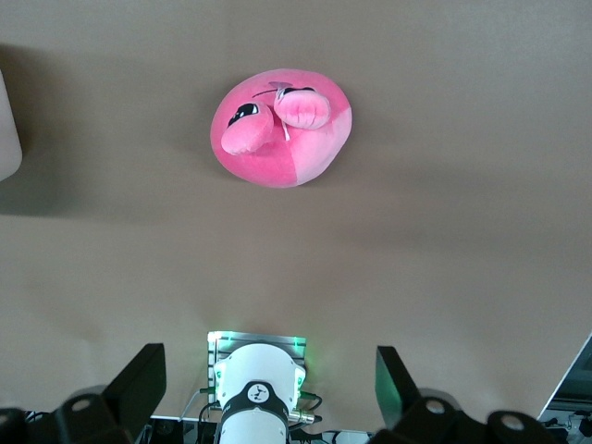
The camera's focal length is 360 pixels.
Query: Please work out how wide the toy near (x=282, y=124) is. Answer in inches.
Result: The toy near (x=282, y=124): about 6.9in.
